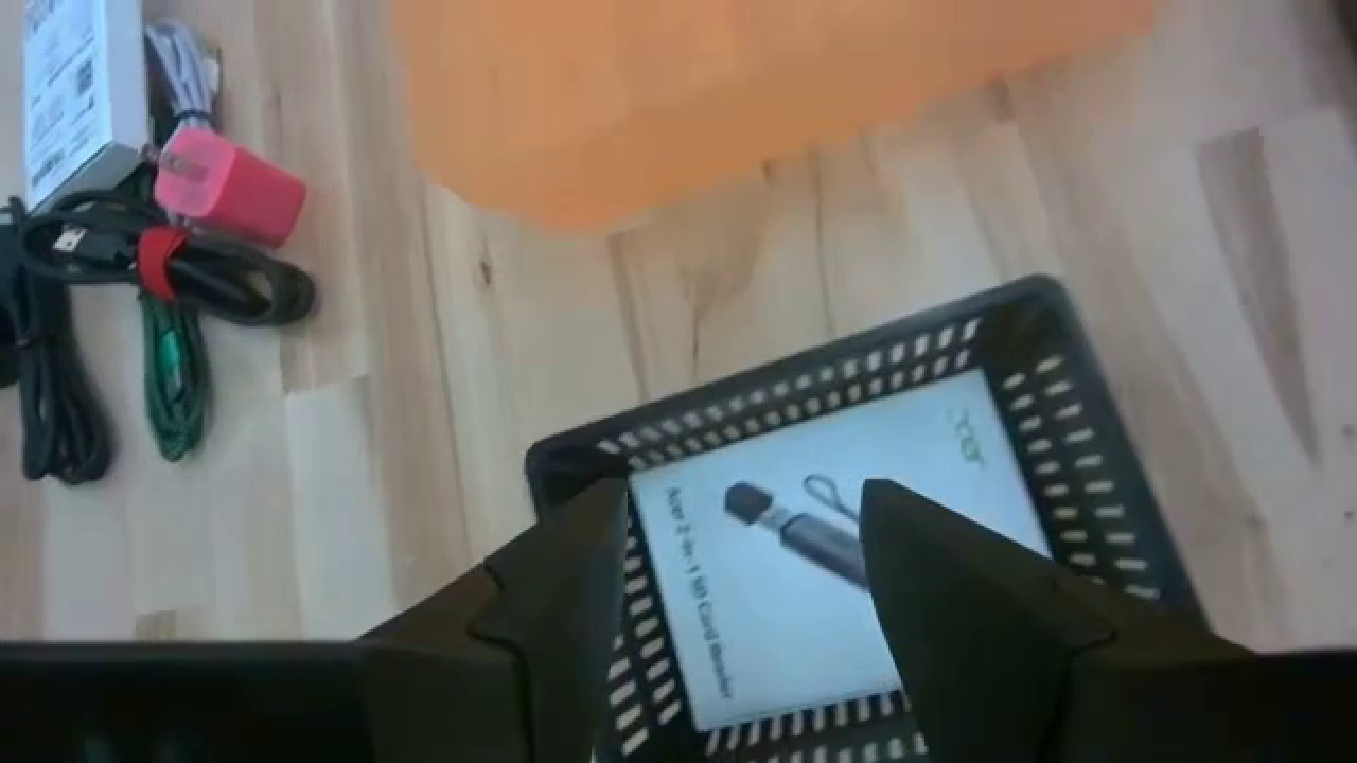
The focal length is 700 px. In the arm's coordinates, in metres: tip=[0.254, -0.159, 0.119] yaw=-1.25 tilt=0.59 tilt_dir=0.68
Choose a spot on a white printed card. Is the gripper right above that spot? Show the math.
White printed card: pixel (825, 562)
Going straight down, the gripper lands at: (798, 511)
Error right in the picture ≈ 0.008 m
Error up in the picture ≈ -0.016 m
Picture right, in the arm's axes = (cos(yaw), sin(yaw)) = (cos(-1.25), sin(-1.25)) = (0.315, -0.949)
Picture up, in the arm's axes = (-sin(yaw), cos(yaw)) = (0.949, 0.315)
Move = error right × picture right + error up × picture up = 0.008 × (0.315, -0.949) + (-0.016) × (0.949, 0.315) = (-0.013, -0.013) m
Target = tip + move = (0.254, -0.159) + (-0.013, -0.013) = (0.241, -0.172) m
Distance to move = √((-0.013)² + (-0.013)²) = 0.018 m
Lined up (within 0.02 m)? 0.018 < 0.02, so yes
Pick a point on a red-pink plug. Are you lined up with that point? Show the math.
Red-pink plug: pixel (230, 191)
Going straight down, the gripper lands at: (798, 511)
Error right in the picture ≈ -0.218 m
Error up in the picture ≈ 0.123 m
Picture right, in the arm's axes = (cos(yaw), sin(yaw)) = (cos(-1.25), sin(-1.25)) = (0.315, -0.949)
Picture up, in the arm's axes = (-sin(yaw), cos(yaw)) = (0.949, 0.315)
Move = error right × picture right + error up × picture up = -0.218 × (0.315, -0.949) + 0.123 × (0.949, 0.315) = (0.048, 0.246) m
Target = tip + move = (0.254, -0.159) + (0.048, 0.246) = (0.302, 0.087) m
Distance to move = √(0.048² + 0.246²) = 0.251 m
Lined up (within 0.02 m)? 0.251 ≥ 0.02, so no
